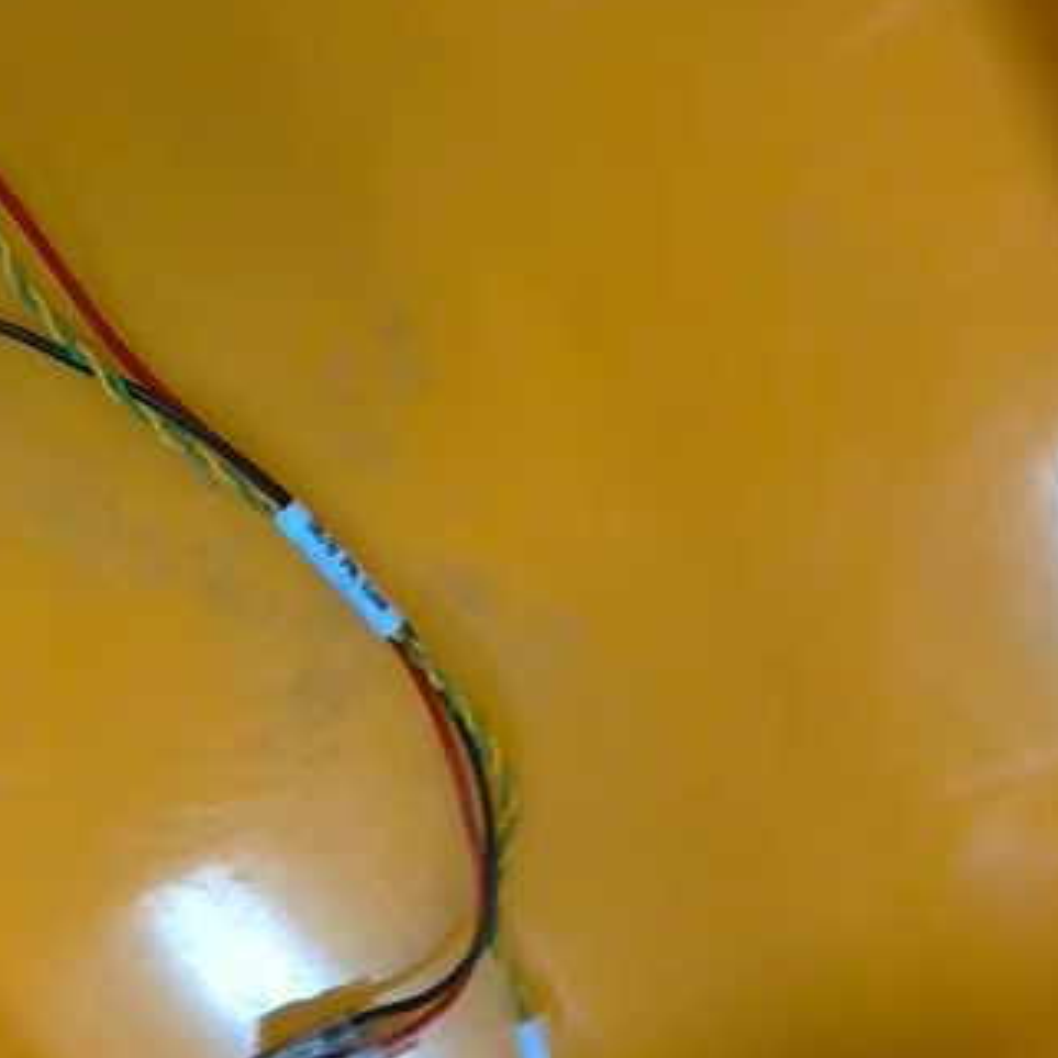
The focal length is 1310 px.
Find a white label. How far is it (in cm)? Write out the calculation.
Position in the image: (298, 525)
Endpoints: (284, 509), (396, 629)
Apparent span = √((396 - 284)² + (629 - 509)²) = 164 px
Physical span ≈ 2.5 cm
Depth = focal length · physical span / apparent span = 1310 · 2.5 / 164 = 20.0 cm
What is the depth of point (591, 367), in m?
0.181
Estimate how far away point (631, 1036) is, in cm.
22.2
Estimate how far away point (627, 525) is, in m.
0.189
